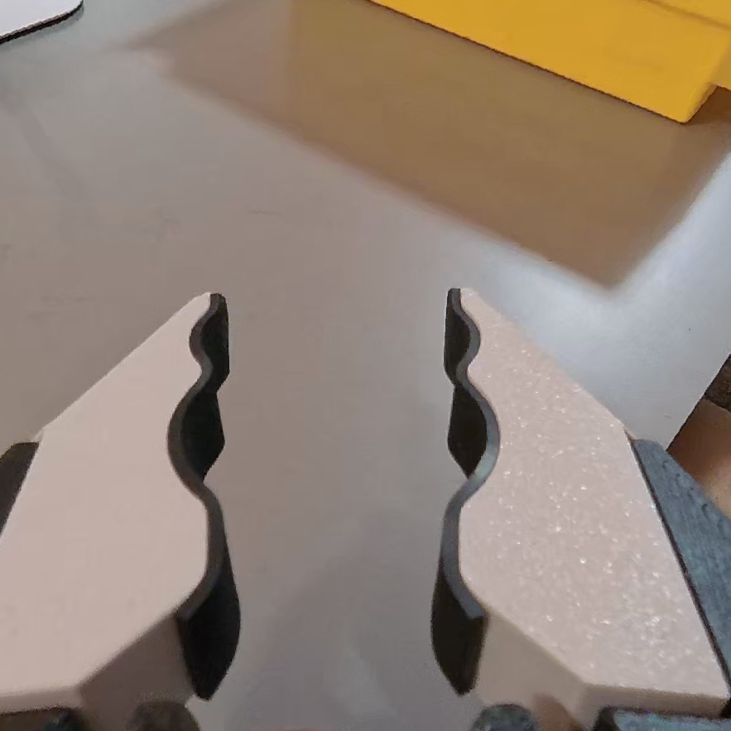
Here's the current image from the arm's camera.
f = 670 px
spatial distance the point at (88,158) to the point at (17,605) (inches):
11
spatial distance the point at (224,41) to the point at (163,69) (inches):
2
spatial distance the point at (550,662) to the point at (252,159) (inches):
11
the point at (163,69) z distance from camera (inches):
14
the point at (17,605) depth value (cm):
7
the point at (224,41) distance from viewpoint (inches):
15
